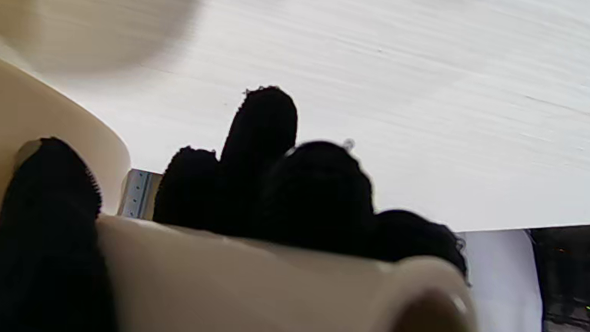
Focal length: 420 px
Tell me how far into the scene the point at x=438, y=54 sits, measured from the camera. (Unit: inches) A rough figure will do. Somewhere near 8 in.
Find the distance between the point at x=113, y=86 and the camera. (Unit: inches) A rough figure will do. About 11 in from the camera.
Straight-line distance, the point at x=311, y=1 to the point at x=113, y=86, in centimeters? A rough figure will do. About 18 cm, straight-line.
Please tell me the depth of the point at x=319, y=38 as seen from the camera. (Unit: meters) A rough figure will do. 0.20 m from the camera.
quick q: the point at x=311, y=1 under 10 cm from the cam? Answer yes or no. no
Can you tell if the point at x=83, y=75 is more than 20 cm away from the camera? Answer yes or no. yes
